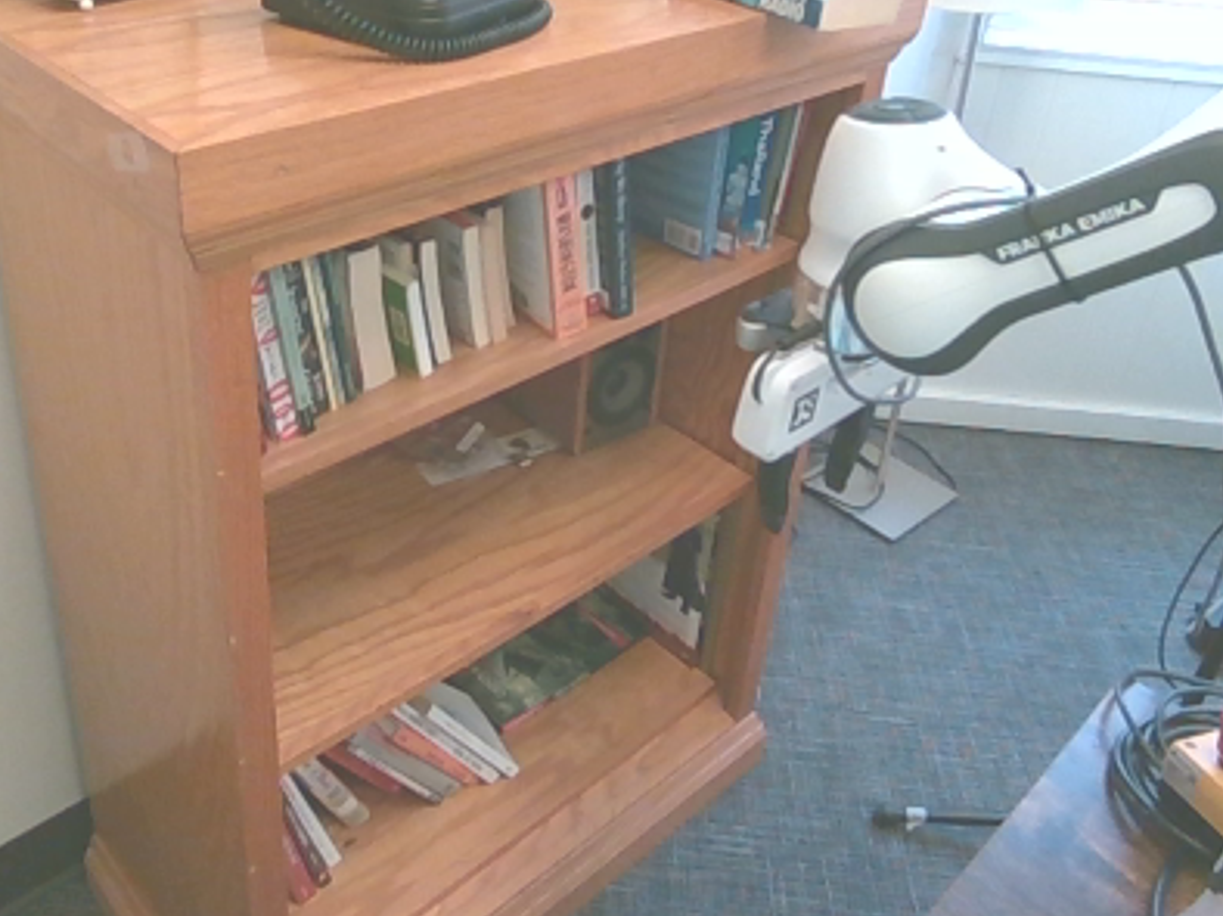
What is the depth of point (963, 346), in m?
0.746
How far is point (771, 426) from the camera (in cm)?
89.5
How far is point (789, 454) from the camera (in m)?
0.945
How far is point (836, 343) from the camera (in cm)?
90.3
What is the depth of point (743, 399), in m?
0.909
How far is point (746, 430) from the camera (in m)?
0.912
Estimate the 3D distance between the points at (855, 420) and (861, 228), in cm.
21.9
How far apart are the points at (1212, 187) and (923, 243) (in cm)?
15.4
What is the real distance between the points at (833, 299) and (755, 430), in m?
0.110
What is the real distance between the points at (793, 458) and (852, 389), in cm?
7.0
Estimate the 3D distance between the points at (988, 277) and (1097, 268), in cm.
5.8
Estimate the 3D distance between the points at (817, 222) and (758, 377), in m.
0.118
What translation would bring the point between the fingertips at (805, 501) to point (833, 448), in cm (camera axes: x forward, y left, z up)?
1.2, -2.7, 4.2
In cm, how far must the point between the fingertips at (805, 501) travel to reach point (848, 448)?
5.6
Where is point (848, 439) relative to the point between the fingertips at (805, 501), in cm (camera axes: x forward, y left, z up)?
-0.3, -3.5, 5.2
